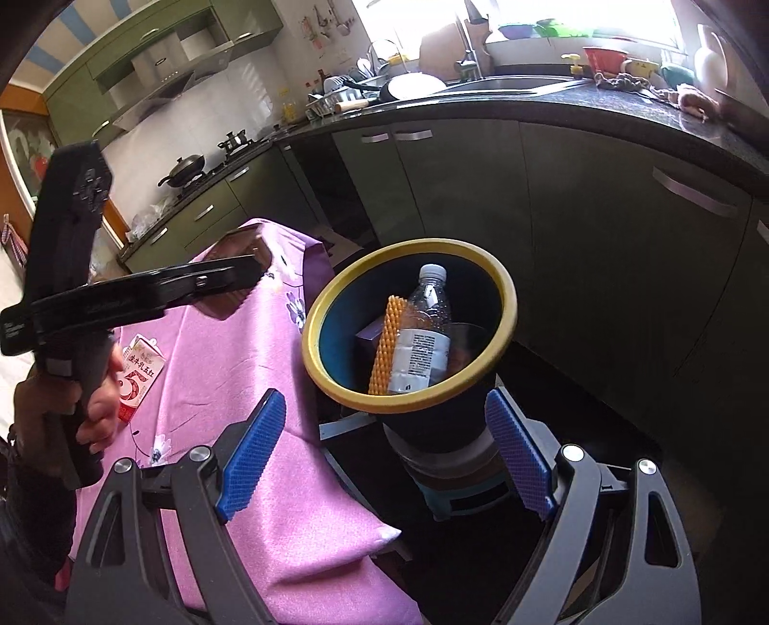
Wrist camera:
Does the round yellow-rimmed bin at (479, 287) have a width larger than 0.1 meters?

Yes.

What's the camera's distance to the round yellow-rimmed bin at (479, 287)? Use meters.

0.341 meters.

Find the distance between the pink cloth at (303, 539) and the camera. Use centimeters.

15.7 centimeters.

